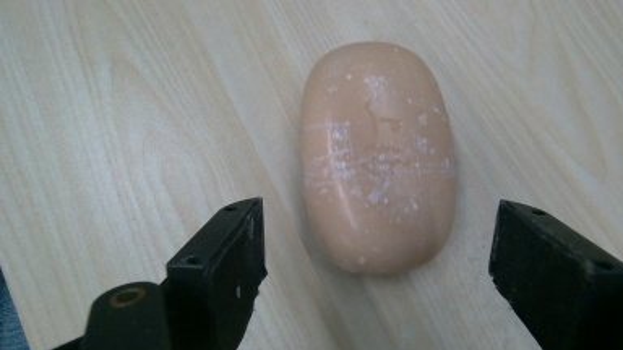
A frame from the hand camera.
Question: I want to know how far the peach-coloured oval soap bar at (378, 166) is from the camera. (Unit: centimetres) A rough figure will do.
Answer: The depth is 12 cm.

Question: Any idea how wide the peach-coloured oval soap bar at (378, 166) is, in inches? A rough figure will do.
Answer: Maybe 2 in.

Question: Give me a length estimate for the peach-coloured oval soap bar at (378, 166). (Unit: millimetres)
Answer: I'd put the peach-coloured oval soap bar at (378, 166) at 89 mm.

